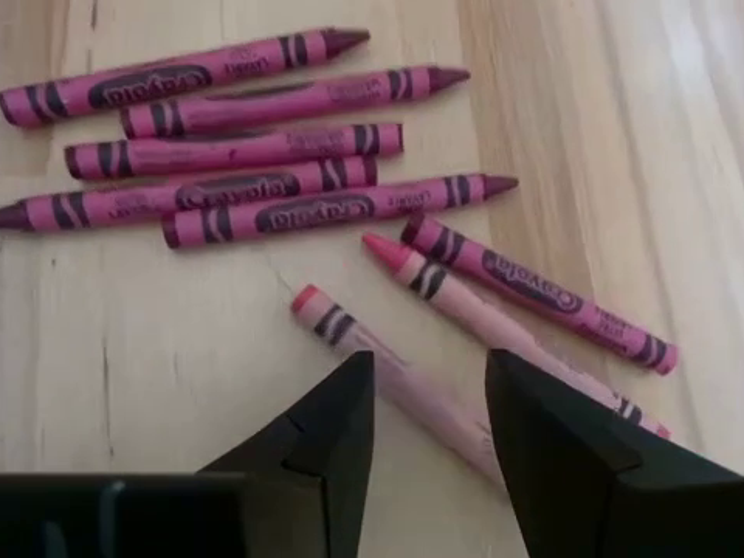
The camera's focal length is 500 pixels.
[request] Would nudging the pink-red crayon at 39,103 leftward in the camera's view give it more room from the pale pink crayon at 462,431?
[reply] yes
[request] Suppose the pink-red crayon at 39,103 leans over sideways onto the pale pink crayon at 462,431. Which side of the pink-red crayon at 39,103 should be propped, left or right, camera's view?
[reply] right
